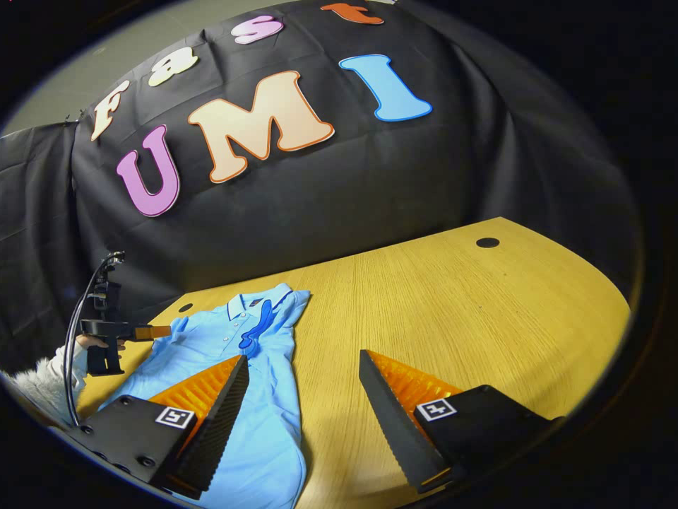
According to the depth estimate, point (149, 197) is 52 cm from the camera.
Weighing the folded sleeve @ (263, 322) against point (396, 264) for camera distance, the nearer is the folded sleeve @ (263, 322).
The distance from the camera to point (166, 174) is 50 cm.
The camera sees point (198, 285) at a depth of 67 cm.
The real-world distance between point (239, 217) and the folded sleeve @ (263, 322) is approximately 37 cm.
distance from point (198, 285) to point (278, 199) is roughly 44 cm
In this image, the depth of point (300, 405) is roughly 19 cm.
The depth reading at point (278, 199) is 56 cm.
